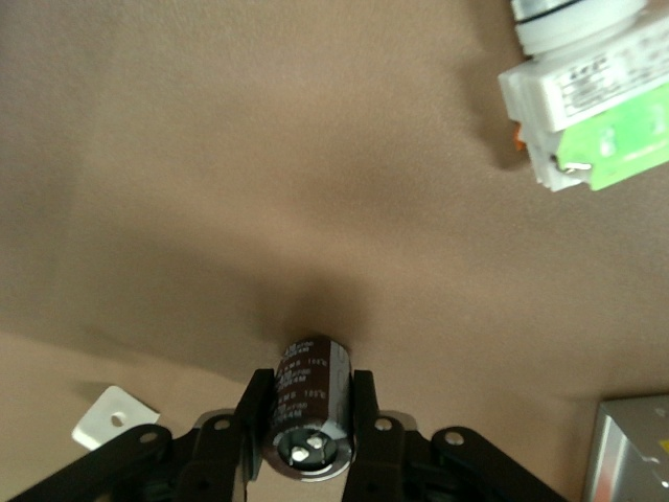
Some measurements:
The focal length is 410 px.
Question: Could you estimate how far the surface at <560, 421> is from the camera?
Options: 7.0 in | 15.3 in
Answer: 7.0 in

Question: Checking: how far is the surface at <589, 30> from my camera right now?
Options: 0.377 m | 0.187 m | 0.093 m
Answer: 0.093 m

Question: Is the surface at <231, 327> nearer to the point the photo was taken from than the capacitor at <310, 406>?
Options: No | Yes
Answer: No

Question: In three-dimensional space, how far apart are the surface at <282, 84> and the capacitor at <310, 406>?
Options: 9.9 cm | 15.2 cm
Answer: 9.9 cm

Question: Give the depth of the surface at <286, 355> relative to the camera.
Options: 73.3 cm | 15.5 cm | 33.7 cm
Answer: 15.5 cm

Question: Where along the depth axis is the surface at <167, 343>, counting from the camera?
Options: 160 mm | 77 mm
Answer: 160 mm

